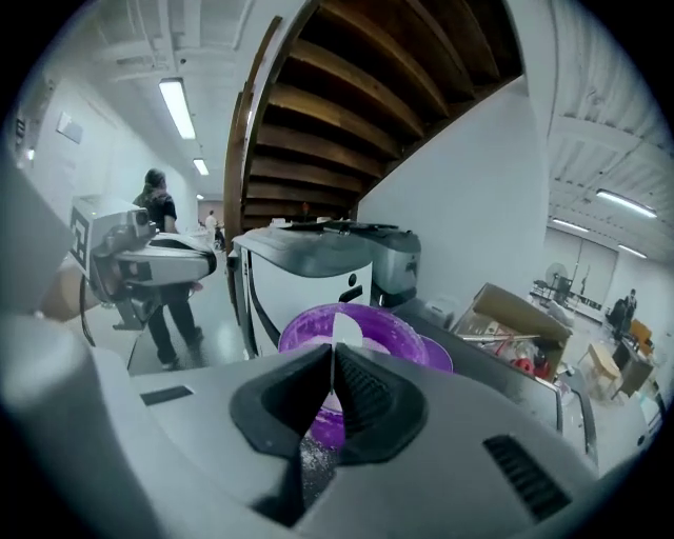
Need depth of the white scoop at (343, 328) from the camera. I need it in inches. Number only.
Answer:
5
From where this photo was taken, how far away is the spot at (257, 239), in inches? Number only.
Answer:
23
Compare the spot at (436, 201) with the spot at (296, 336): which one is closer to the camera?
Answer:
spot at (296, 336)
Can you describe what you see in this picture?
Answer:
My gripper's dark fingers are in front of a purple container with something white in it, in a white-walled indoor space with a staircase overhead, a cardboard box of items to the right, and people in the background.
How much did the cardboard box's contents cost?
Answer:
I can't tell what they cost from a photo.
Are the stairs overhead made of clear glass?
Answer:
No, the stairs look like brown wood.
